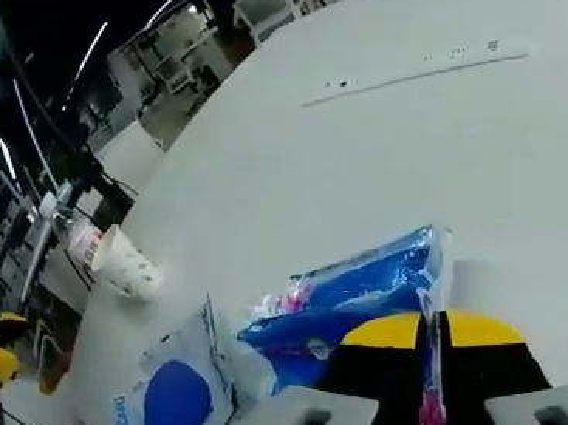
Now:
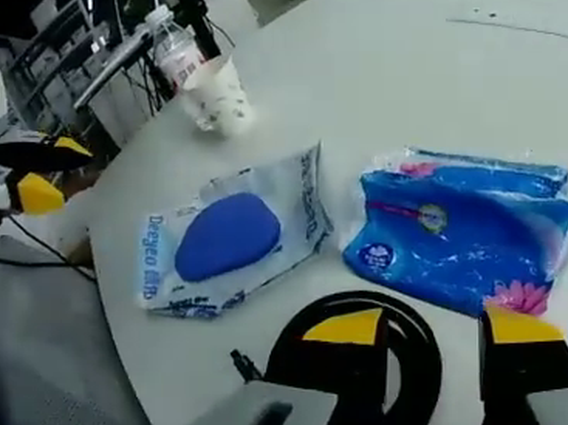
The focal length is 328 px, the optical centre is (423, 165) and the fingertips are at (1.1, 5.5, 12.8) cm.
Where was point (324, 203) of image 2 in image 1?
[227, 357]
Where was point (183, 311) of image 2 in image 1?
out of view
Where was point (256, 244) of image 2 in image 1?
[198, 407]
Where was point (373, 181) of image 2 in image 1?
[247, 337]
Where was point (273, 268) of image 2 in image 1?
out of view
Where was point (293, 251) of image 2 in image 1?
[222, 408]
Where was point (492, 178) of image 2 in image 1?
[360, 278]
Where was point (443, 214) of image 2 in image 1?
[324, 342]
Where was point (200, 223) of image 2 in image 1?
[151, 396]
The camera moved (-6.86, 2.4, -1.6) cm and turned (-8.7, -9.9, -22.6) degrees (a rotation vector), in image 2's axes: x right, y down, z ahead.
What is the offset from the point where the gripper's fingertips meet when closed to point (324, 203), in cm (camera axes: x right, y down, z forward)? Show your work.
Same point in image 1: (227, 357)
Lens distortion: too large to triangulate
Depth ≈ 24.0 cm
Right of the camera ≈ -7.5 cm
Down from the camera ≈ 2.9 cm
From the fingertips = (right, down, depth) − fingertips = (-7.5, 2.9, 24.0) − (1.1, 5.5, 12.8) = (-8.6, -2.6, 11.2) cm
Between the fingers? no
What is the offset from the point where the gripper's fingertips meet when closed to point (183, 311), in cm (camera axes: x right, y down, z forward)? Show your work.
Same point in image 1: out of view, so can't triangulate
Depth ≈ 18.2 cm
Right of the camera ≈ -18.4 cm
Down from the camera ≈ 11.2 cm
From the fingertips = (right, down, depth) − fingertips = (-18.4, 11.2, 18.2) − (1.1, 5.5, 12.8) = (-19.5, 5.7, 5.4) cm
Between the fingers? no
